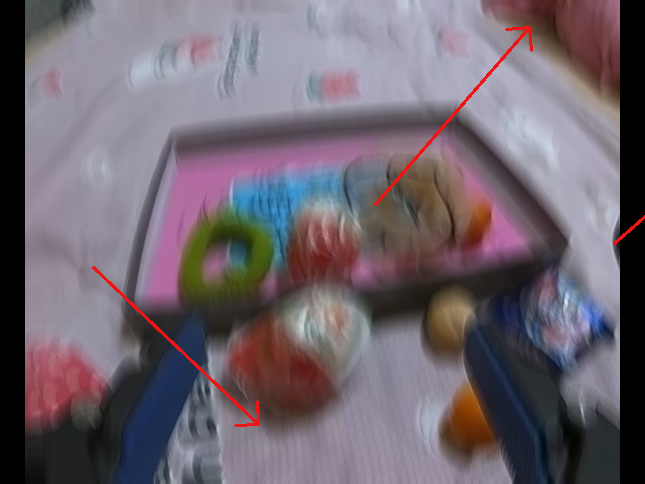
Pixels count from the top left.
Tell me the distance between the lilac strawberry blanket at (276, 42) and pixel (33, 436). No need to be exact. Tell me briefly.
Roughly 70 cm.
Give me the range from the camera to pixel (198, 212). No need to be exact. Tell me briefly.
Depth: 36 cm.
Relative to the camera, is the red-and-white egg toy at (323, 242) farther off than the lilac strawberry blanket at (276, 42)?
no
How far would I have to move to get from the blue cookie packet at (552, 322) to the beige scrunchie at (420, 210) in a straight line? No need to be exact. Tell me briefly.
roughly 12 cm
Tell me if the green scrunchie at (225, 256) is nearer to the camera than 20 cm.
no
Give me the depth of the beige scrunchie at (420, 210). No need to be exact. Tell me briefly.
29 cm.
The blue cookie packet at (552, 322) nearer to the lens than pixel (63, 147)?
yes
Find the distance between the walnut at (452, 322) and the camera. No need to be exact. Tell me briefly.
Around 25 cm.
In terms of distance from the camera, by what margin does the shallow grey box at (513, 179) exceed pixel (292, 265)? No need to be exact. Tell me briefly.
About 7 cm further away.
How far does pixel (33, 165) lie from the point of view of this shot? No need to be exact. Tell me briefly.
Maybe 40 cm.
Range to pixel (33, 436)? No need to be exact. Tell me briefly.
Its depth is about 7 cm.
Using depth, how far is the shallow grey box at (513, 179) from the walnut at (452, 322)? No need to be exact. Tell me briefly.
Best guess: 16 cm.
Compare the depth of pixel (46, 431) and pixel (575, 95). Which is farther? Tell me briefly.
It would be pixel (575, 95).
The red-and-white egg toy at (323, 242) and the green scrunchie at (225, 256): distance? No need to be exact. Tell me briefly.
It's about 9 cm.
